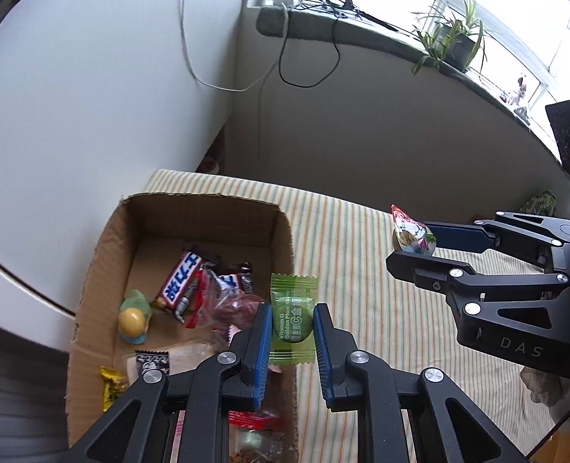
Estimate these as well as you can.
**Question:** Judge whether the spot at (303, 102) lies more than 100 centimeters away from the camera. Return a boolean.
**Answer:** False

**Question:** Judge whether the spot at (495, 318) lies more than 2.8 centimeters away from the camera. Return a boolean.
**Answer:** True

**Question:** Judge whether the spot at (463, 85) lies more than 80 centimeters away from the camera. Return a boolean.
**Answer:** False

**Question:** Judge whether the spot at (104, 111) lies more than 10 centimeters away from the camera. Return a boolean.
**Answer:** True

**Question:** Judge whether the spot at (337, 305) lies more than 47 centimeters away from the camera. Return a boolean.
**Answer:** False

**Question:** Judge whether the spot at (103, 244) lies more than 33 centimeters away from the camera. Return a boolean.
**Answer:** False

